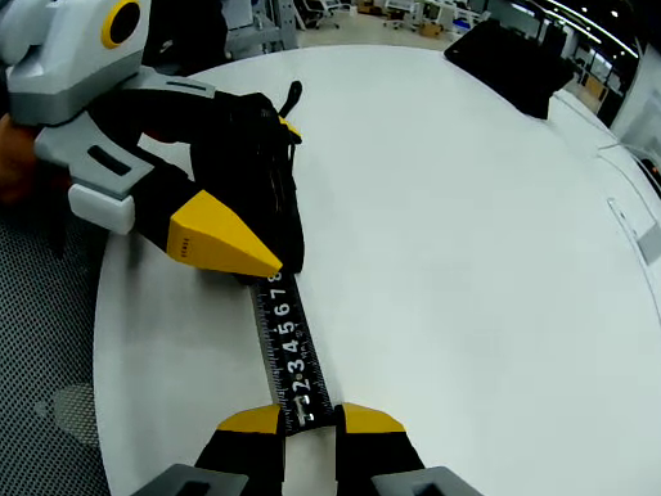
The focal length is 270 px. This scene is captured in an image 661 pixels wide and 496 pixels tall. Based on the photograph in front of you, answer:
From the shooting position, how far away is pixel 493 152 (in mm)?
235

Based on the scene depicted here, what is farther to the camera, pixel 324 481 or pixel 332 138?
pixel 332 138

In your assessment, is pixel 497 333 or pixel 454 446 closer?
pixel 454 446

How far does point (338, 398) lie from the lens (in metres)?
0.122

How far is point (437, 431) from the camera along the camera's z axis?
0.111 metres

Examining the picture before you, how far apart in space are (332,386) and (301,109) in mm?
251

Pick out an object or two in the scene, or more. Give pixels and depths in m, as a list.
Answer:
- black round tape measure [264,175]: 0.123 m

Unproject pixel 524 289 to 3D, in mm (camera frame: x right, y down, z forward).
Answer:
(137, 26, 155)

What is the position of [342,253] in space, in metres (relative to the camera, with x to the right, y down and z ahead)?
(0.007, 0.004, 0.166)

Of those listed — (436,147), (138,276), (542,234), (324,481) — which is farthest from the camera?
(436,147)

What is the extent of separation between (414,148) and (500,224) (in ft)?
0.324

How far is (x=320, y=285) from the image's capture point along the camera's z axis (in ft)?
0.506

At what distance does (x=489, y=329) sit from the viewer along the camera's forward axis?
0.463 feet

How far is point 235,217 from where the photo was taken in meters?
0.107

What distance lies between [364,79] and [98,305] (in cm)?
37.6

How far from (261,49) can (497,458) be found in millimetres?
1161

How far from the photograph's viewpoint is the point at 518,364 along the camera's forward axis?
12.9cm

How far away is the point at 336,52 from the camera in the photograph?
1.222ft
